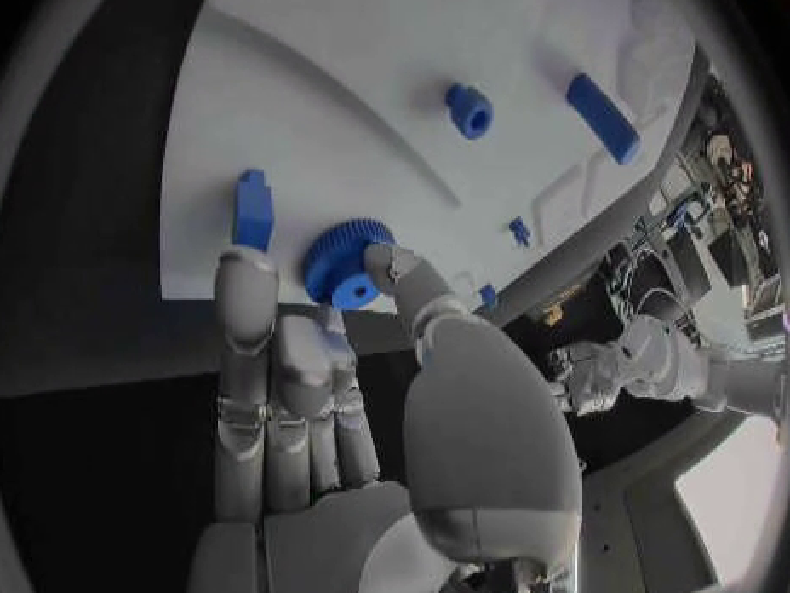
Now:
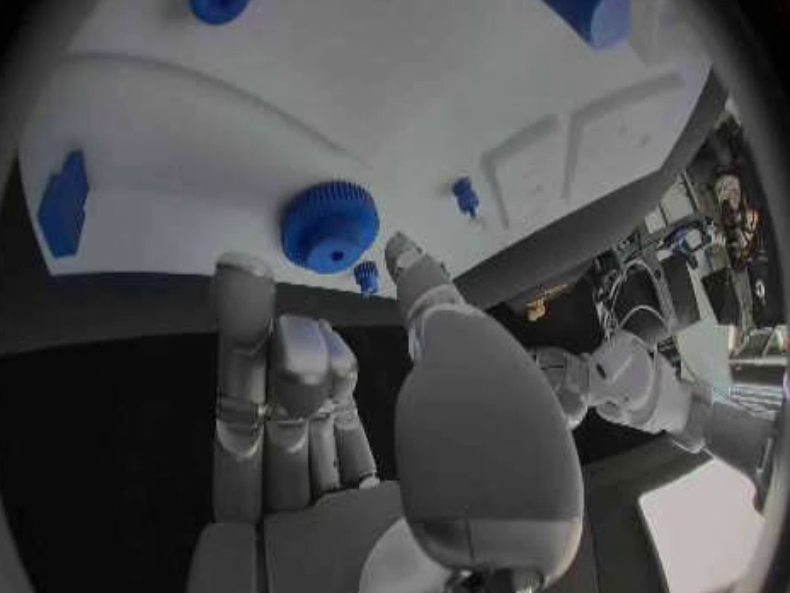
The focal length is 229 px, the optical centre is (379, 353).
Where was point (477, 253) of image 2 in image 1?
[515, 272]
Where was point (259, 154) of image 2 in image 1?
[399, 207]
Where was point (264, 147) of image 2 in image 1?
[404, 202]
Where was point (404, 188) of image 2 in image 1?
[479, 230]
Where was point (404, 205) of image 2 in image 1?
[475, 243]
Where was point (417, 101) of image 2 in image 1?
[503, 172]
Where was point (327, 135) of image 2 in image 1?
[448, 197]
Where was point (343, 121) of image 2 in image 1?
[461, 188]
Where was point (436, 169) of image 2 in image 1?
[502, 215]
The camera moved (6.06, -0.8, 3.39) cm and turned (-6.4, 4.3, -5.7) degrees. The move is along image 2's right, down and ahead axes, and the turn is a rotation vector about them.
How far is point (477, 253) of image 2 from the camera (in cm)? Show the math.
Match in image 1: (515, 272)
Lens distortion: too large to triangulate
Depth ≈ 24.6 cm
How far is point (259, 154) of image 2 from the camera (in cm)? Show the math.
Match in image 1: (399, 207)
Lens distortion: too large to triangulate
Depth ≈ 7.6 cm
